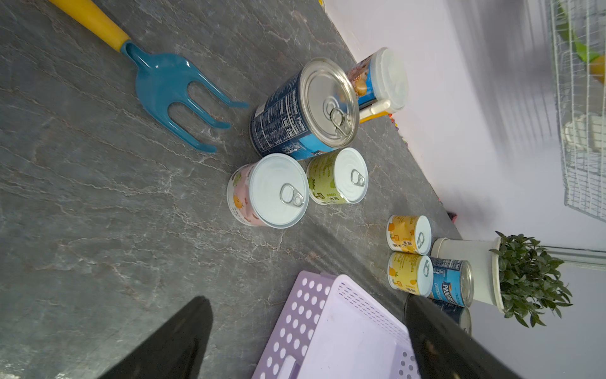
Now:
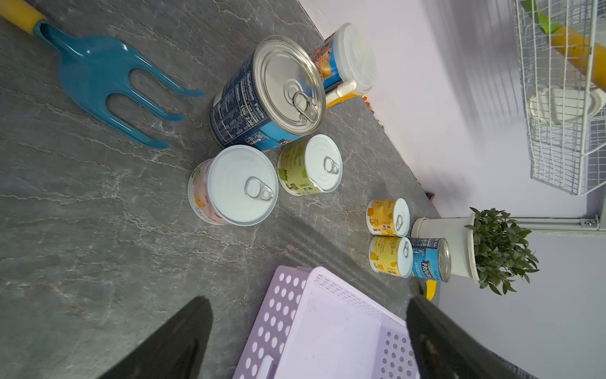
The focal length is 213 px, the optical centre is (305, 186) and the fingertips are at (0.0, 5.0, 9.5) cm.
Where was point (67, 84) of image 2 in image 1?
[141, 93]
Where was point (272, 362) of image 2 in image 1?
[295, 363]
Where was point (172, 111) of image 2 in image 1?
[219, 120]
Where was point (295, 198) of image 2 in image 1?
[320, 207]
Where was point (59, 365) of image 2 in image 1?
[112, 338]
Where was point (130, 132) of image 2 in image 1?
[184, 136]
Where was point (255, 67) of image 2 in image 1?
[300, 85]
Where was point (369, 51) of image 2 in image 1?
[403, 73]
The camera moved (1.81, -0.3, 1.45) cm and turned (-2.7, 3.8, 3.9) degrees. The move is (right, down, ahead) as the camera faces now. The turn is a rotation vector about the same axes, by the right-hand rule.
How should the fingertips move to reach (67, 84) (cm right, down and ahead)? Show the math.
In image 1: (141, 93)
Lens distortion: small
With the camera's turn undone = (141, 93) rotated by (2.7, -3.8, -3.9) degrees = (106, 88)
Disparity in x = 106 - 67 = 39 px
Pixels from centre = 106 - 305 = -199 px
Depth = (focal length × move right - pixels from centre × move ahead) / disparity = (213 × 1.81 - (-199) × 1.45) / 39 = (385.53 - (-288.55)) / 39 = 674.08 / 39 = 17.3 cm
Right of the camera ≈ -19.4 cm
Down from the camera ≈ -7.8 cm
From the fingertips = (right, down, depth) - fingertips = (-19.4, -7.8, 17.3) - (0.0, 5.0, 9.5) = (-19.4, -12.8, 7.8) cm
Between the fingers? no
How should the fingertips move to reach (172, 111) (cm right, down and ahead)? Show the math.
In image 1: (219, 120)
Lens distortion: small
With the camera's turn undone = (219, 120) rotated by (2.7, -3.8, -3.9) degrees = (196, 113)
Disparity in x = 196 - 172 = 24 px
Pixels from centre = 196 - 305 = -109 px
Depth = (focal length × move right - pixels from centre × move ahead) / disparity = (213 × 1.81 - (-109) × 1.45) / 24 = (385.53 - (-158.05)) / 24 = 543.58 / 24 = 22.6 cm
Right of the camera ≈ -14.1 cm
Down from the camera ≈ -7.5 cm
From the fingertips = (right, down, depth) - fingertips = (-14.1, -7.5, 22.6) - (0.0, 5.0, 9.5) = (-14.1, -12.5, 13.1) cm
Between the fingers? no
